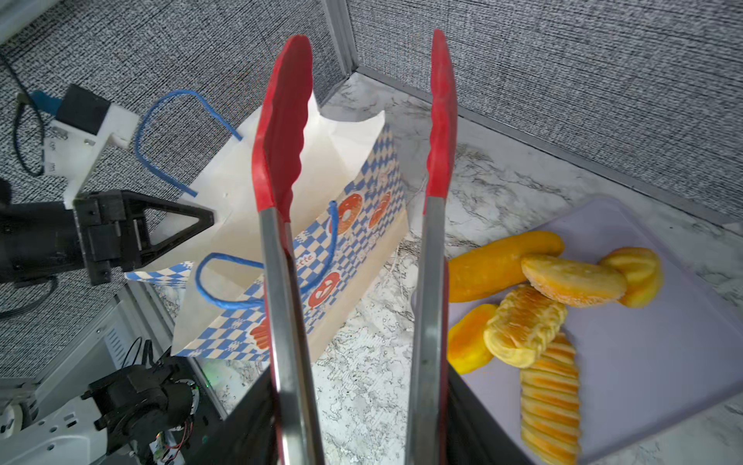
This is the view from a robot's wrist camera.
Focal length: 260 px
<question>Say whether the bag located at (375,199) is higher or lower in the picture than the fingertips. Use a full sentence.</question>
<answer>In the picture, the bag located at (375,199) appears higher than the fingertips.</answer>
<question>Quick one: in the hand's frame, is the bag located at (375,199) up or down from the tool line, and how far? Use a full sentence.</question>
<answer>For the arm to point straight at the bag located at (375,199), its up/down shift in the tool frame is 0.9 inches down.</answer>
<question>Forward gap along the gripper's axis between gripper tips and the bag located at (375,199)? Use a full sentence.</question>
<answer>In the gripper's forward direction, the gap from the tips to the bag located at (375,199) measures 8.5 inches.</answer>
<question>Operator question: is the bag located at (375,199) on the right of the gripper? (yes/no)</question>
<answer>yes</answer>
